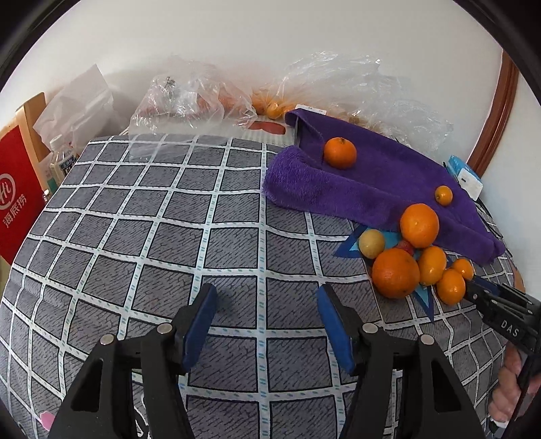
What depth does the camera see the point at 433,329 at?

11.8 cm

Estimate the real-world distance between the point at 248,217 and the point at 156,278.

8.3 cm

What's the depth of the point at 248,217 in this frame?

16.2 cm

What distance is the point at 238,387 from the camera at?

8.6 cm

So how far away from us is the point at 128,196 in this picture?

16.1 cm

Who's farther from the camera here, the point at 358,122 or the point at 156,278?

the point at 358,122

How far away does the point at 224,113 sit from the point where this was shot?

24.4 cm

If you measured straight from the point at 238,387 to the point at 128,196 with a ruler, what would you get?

18.0 cm

